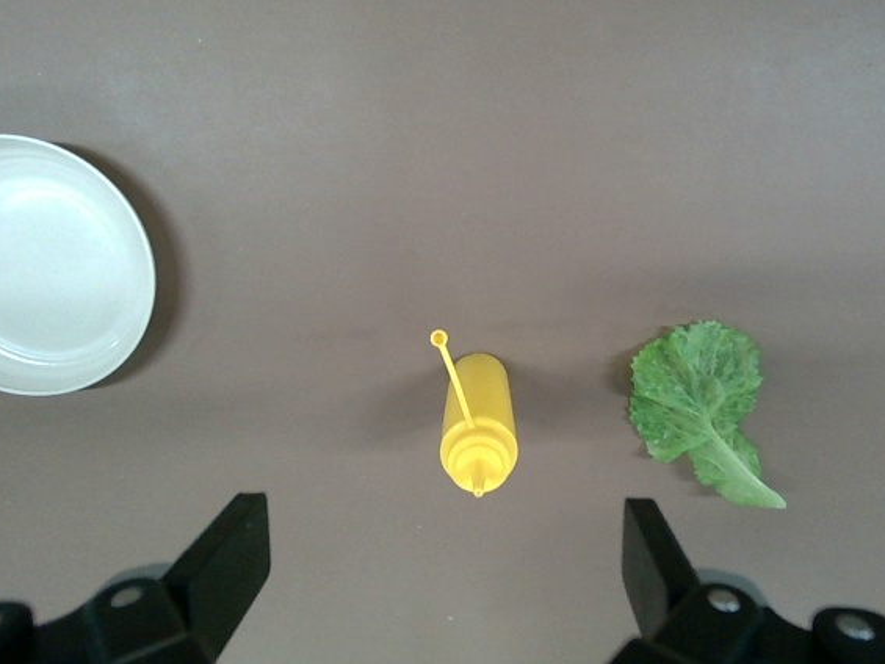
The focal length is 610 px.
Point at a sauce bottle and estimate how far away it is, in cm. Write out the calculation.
Position in the image: (476, 442)
Endpoints: (444, 415), (513, 410)
Apparent size = sqrt((513 - 444)**2 + (415 - 410)**2) = 69 px
Real size ~ 4.5 cm
Distance = focal length * real size / apparent size = 610 * 4.5 / 69 = 39.8 cm
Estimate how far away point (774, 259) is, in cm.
49.2
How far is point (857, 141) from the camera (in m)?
0.475
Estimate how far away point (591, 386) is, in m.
0.511
